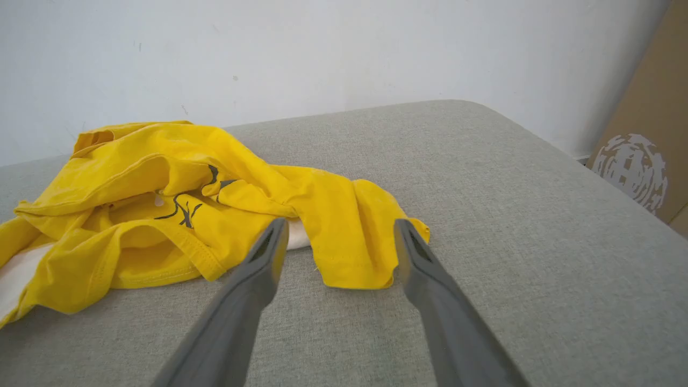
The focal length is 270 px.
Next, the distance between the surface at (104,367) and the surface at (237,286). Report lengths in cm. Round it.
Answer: around 15 cm
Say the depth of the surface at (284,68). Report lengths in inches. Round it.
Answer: around 20 in
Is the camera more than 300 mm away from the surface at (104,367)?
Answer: nope
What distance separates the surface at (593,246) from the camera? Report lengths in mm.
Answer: around 191 mm
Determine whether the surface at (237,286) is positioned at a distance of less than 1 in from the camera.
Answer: nope
